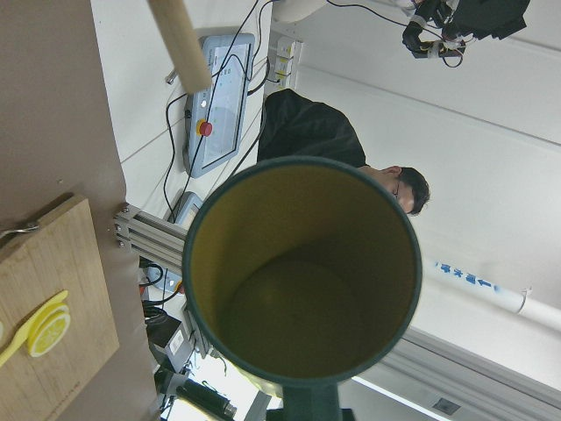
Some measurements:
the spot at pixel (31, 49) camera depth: 35.3 cm
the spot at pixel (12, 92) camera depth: 35.2 cm
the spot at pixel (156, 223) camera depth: 54.5 cm
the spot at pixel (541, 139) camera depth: 212.5 cm
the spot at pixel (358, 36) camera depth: 220.8 cm
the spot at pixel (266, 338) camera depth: 19.3 cm
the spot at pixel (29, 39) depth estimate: 34.8 cm
